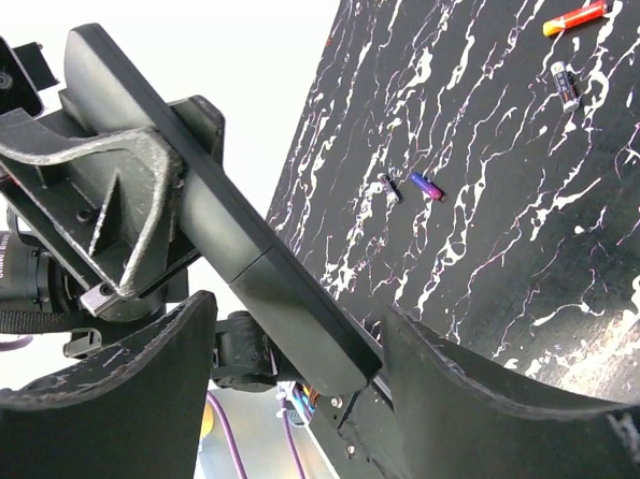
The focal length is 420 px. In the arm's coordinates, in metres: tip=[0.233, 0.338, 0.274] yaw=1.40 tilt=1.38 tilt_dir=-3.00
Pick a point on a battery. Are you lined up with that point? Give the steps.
Battery: pixel (571, 102)
Going straight down, the gripper lands at: (295, 317)
Gap right in the picture ~ 0.015 m
Gap up in the picture ~ 0.187 m
Picture right, in the arm's axes = (cos(yaw), sin(yaw)) = (cos(1.40), sin(1.40)) = (0.170, 0.985)
Picture up, in the arm's axes = (-sin(yaw), cos(yaw)) = (-0.985, 0.170)
Move = gap right * picture right + gap up * picture up = 0.015 * (0.170, 0.985) + 0.187 * (-0.985, 0.170) = (-0.182, 0.047) m
Target = tip + move = (0.233, 0.338) + (-0.182, 0.047) = (0.051, 0.385) m
Distance to move = sqrt((-0.182)**2 + 0.047**2) = 0.188 m
Lined up (within 0.02 m)? 0.188 >= 0.02, so no
